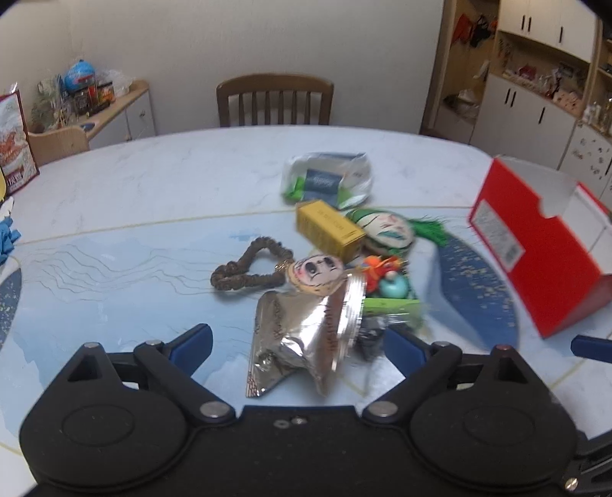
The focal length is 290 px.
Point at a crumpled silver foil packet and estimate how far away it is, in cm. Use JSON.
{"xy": [302, 337], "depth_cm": 13.1}
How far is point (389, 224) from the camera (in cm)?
27.1
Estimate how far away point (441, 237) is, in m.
0.327
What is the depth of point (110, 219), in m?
0.323
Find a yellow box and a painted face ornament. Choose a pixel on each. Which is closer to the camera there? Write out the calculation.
Yellow box: pixel (329, 228), depth ~ 27.7 cm
Painted face ornament: pixel (316, 273), depth ~ 23.6 cm
Depths: 23.6 < 27.7
Closer to the camera: painted face ornament
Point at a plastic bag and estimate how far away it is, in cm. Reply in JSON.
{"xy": [329, 180], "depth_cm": 33.8}
